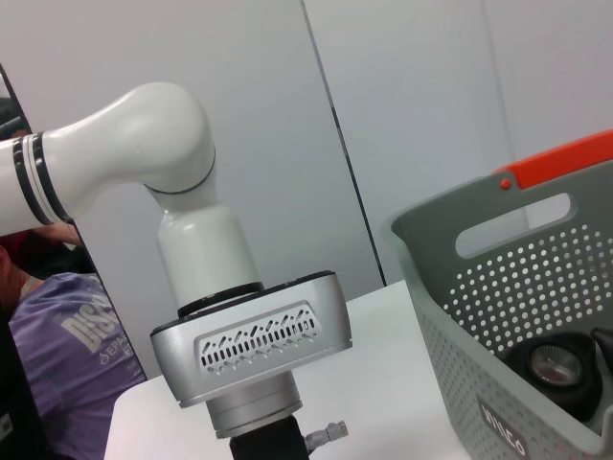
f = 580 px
Estimate the camera's range to the spot at pixel column 33, row 329.
It's roughly 117.2 centimeters from the lens.
how far the spot at pixel column 295, row 243 from the spot at pixel column 33, row 329
About 64.8 centimeters.
I'm wondering how far the spot at pixel column 417, row 277 is from the spot at pixel column 365, row 440.
It's about 20.0 centimeters.
distance the spot at pixel column 326, row 288 and the spot at pixel column 201, row 324
That's roughly 7.8 centimeters.
For this image, is the camera closer to the spot at pixel column 295, row 243 or not, when compared with the spot at pixel column 201, row 324? Yes or no?
no
How far into the scene is the spot at pixel column 395, row 293, counting from the camera?
That's 78.2 centimeters.
Nearer to camera: the spot at pixel column 365, row 440, or the spot at pixel column 326, row 288?
It looks like the spot at pixel column 326, row 288 is nearer.
Tell me the distance from the viewpoint to the spot at pixel column 417, row 277.
Around 40.7 centimeters.
